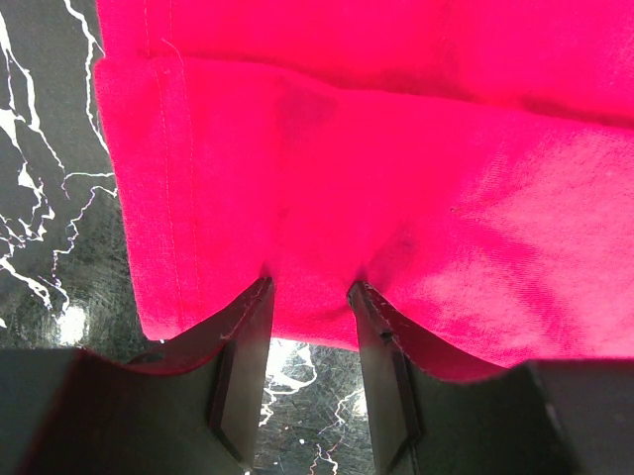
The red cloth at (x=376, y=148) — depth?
I'd say 11.8 centimetres.
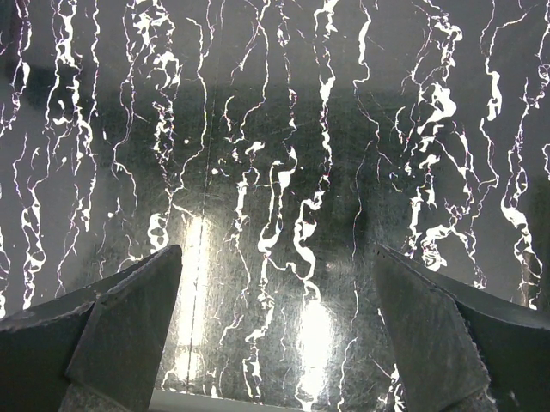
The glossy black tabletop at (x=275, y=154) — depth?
I'd say 37.7 centimetres.
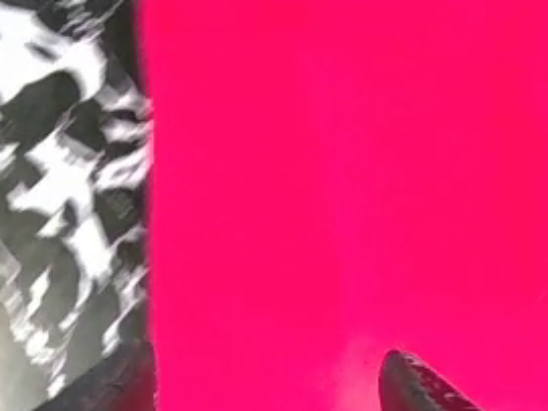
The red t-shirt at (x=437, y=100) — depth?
I'd say 20.1 centimetres.
